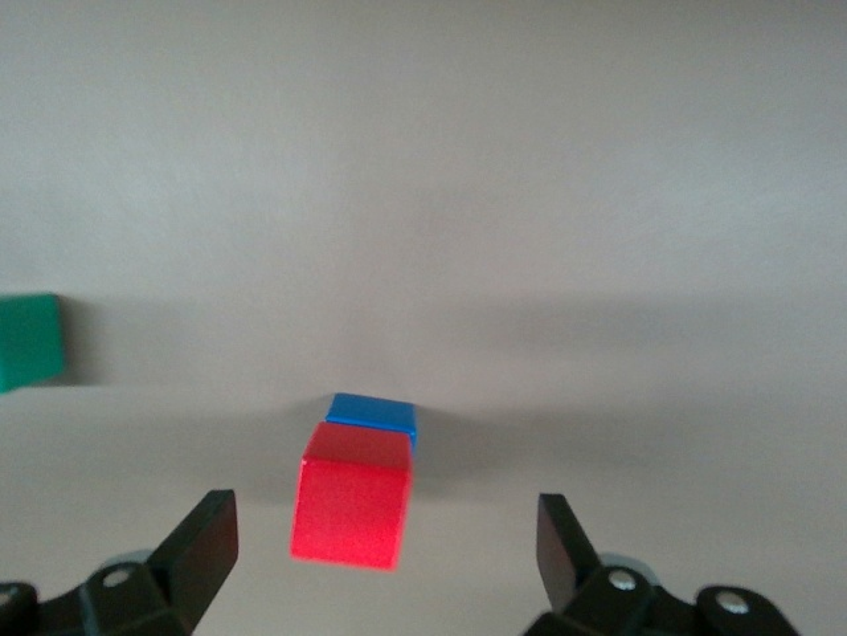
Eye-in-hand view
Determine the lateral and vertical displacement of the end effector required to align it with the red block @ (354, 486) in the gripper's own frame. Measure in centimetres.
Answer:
left 2.2 centimeters, then down 2.6 centimeters
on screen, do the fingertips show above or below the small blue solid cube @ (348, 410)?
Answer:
below
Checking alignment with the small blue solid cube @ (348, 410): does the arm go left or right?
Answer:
left
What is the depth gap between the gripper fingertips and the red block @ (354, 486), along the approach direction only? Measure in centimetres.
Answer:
around 7.1 centimeters
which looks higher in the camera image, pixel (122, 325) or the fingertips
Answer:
pixel (122, 325)
